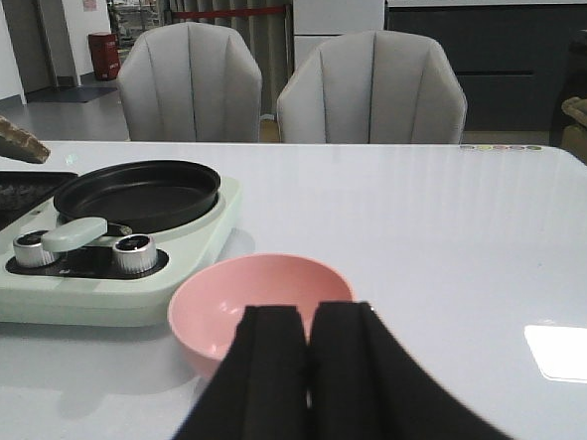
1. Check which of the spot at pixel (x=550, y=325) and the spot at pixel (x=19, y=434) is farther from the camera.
Given the spot at pixel (x=550, y=325) and the spot at pixel (x=19, y=434), the farther one from the lens is the spot at pixel (x=550, y=325).
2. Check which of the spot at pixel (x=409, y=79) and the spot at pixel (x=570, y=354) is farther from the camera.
Given the spot at pixel (x=409, y=79) and the spot at pixel (x=570, y=354), the farther one from the lens is the spot at pixel (x=409, y=79).
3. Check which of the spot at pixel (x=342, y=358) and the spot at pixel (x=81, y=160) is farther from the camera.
Given the spot at pixel (x=342, y=358) and the spot at pixel (x=81, y=160), the farther one from the lens is the spot at pixel (x=81, y=160).
